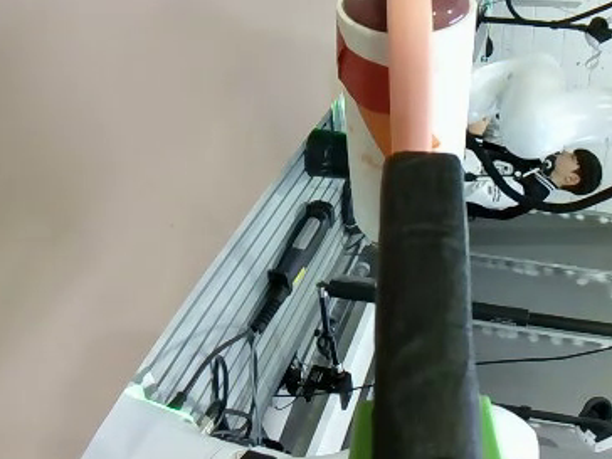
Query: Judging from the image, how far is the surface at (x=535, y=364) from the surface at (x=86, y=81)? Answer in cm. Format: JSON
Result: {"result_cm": 348.6}
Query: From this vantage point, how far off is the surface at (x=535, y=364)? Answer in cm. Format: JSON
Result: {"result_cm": 334.0}
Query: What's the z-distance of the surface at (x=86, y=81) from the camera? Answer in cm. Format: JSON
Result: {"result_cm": 29.1}
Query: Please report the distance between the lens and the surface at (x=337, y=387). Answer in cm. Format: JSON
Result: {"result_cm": 95.7}
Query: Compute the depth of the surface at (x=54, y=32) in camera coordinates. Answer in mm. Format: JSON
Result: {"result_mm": 262}
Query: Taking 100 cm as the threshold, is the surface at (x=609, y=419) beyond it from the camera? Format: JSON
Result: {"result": true}
